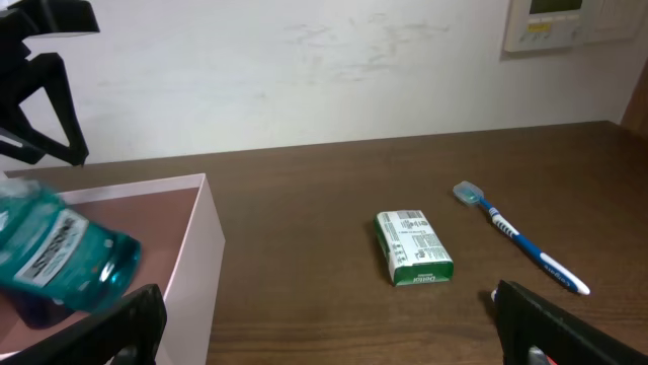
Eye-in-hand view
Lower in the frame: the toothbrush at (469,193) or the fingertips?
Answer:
The fingertips.
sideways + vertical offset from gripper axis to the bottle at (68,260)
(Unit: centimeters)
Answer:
Left by 21.3 centimeters, down by 10.2 centimeters.
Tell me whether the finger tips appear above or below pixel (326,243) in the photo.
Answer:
Below.
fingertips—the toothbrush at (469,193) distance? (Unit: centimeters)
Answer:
~37.9 centimeters.
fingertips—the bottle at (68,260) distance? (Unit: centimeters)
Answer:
~27.8 centimeters.
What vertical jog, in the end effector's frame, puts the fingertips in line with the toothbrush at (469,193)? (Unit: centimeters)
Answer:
Down by 11.8 centimeters.
